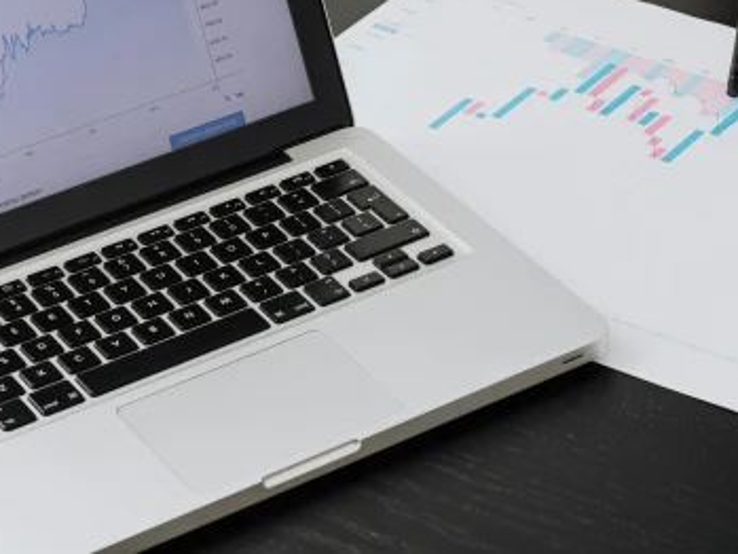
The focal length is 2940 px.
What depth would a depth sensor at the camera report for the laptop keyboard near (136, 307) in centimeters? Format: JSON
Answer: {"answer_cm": 137}
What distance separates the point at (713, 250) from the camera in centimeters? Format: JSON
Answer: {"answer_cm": 143}
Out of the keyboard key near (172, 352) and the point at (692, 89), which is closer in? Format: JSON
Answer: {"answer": "keyboard key near (172, 352)"}
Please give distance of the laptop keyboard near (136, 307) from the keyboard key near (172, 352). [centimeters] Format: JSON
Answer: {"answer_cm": 4}
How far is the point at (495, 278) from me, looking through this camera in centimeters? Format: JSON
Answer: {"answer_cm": 139}
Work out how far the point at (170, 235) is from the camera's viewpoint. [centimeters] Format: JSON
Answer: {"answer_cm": 141}
